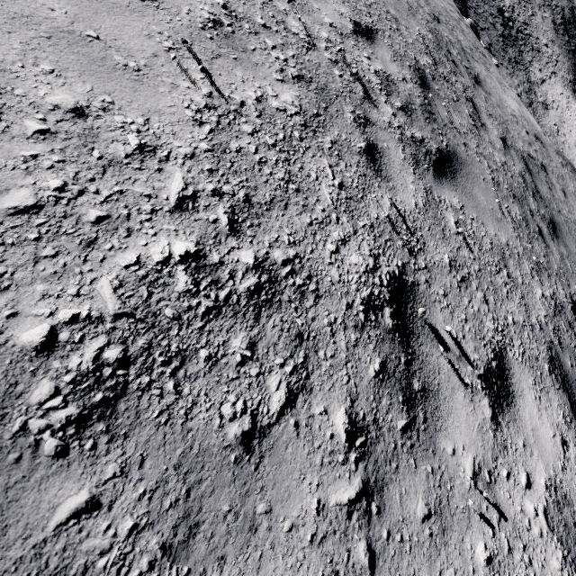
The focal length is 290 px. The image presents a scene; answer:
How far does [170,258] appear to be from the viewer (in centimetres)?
117

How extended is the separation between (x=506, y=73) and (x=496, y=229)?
44691 millimetres

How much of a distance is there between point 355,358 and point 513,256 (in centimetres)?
306

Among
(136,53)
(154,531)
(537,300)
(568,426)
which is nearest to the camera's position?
(154,531)

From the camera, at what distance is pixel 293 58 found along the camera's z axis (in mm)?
2330

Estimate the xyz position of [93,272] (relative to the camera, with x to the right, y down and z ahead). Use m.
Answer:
(-0.68, -0.05, 1.00)

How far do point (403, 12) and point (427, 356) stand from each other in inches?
255

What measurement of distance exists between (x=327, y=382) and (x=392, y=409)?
440mm

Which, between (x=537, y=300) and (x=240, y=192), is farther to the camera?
(x=537, y=300)

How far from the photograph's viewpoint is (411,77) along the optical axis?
3.85m

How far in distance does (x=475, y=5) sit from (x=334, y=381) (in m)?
51.2

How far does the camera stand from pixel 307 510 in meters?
1.10

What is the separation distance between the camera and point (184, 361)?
1.06 metres

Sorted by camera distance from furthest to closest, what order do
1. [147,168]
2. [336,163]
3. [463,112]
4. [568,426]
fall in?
[463,112] > [568,426] > [336,163] > [147,168]

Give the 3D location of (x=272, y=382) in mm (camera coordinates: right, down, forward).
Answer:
(-66, 394, 1207)

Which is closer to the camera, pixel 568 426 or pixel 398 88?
pixel 568 426

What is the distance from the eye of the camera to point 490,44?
106 feet

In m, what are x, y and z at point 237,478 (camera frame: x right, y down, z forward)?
(-0.18, 0.67, 1.01)

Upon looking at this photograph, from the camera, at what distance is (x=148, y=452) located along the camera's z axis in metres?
0.91

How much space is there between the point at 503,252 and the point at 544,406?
167 cm

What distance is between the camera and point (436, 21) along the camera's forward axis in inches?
274

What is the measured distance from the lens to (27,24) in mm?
1223

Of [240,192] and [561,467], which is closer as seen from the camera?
[240,192]
